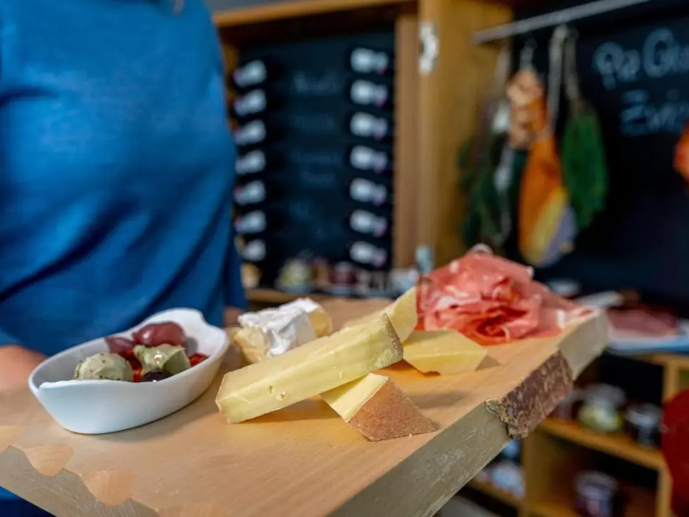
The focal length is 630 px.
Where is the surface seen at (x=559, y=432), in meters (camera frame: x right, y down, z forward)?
(0.42, 0.34, 1.24)

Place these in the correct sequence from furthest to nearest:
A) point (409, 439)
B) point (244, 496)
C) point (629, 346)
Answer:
point (629, 346)
point (409, 439)
point (244, 496)

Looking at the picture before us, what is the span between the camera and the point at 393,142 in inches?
59.8

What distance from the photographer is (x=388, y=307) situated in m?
0.46

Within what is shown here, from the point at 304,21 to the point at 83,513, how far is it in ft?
4.61

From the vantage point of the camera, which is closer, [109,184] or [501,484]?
[109,184]

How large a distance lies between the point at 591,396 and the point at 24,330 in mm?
1027

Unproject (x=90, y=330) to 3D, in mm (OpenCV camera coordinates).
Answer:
(-228, 65, 565)

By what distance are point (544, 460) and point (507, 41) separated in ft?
3.04

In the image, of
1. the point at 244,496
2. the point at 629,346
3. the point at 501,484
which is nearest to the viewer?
the point at 244,496

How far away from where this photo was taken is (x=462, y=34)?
139cm

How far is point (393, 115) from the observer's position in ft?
4.94

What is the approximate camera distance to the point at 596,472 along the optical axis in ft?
4.41

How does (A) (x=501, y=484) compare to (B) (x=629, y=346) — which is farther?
(A) (x=501, y=484)

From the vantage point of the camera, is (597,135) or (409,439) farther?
(597,135)

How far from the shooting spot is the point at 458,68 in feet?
4.57

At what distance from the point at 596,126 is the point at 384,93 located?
0.50 m

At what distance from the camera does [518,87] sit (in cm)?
124

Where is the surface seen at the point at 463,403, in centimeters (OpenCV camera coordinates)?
(8, 9, 40)

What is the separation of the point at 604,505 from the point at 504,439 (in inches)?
37.5

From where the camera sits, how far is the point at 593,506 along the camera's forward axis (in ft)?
4.00

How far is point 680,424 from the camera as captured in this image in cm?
56

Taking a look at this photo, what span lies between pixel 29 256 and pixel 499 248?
1110 millimetres
